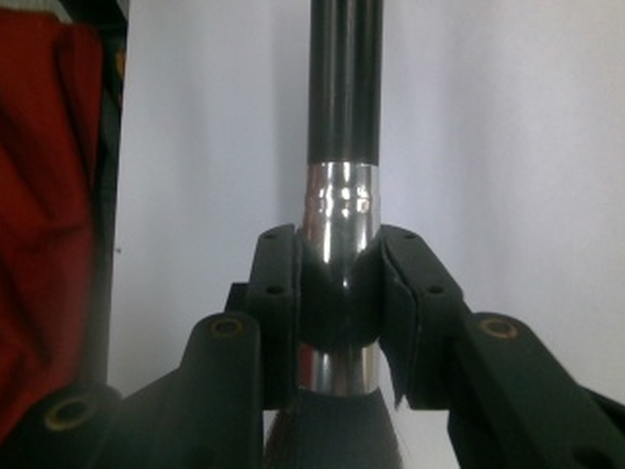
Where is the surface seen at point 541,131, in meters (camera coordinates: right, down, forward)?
(0.092, -0.041, 0.172)

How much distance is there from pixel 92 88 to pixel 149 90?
104 millimetres

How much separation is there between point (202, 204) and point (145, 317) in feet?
0.176

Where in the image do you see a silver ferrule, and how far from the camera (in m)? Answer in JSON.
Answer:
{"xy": [340, 206], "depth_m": 0.080}

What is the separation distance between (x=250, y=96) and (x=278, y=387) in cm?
14.5

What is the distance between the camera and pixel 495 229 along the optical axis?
16.9 cm

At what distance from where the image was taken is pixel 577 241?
0.542 ft

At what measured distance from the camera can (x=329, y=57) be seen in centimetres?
7.9

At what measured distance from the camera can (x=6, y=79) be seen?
255 mm

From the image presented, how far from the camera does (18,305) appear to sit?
0.218m

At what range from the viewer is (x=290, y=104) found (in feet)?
0.604

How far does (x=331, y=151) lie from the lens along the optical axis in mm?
79

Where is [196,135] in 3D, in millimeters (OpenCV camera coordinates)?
(-52, -44, 186)

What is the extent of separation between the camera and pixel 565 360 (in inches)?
6.31

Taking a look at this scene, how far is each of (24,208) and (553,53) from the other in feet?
0.833

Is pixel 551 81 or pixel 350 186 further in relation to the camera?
pixel 551 81

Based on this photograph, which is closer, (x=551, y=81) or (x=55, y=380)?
(x=551, y=81)

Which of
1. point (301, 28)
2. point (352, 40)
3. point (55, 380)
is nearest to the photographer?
point (352, 40)
